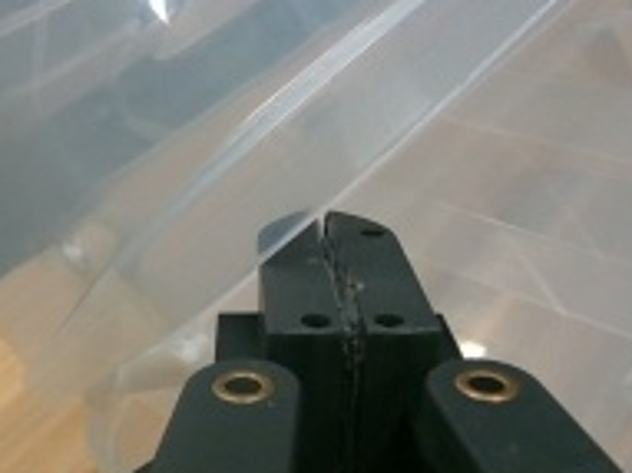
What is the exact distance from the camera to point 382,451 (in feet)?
0.29

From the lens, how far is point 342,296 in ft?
0.32

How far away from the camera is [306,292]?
9.7cm

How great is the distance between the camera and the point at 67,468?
332 mm

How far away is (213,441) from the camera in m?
0.07

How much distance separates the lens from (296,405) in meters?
0.07

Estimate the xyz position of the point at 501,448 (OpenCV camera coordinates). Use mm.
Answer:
(18, 20, 69)

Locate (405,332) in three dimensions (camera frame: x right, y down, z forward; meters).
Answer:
(0.011, 0.012, 0.087)

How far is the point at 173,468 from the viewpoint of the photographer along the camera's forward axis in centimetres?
6.4

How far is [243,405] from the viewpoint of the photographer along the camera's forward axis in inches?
2.94

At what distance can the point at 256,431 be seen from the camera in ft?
0.23

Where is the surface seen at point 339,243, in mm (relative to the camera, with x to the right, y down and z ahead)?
(4, 1, 119)
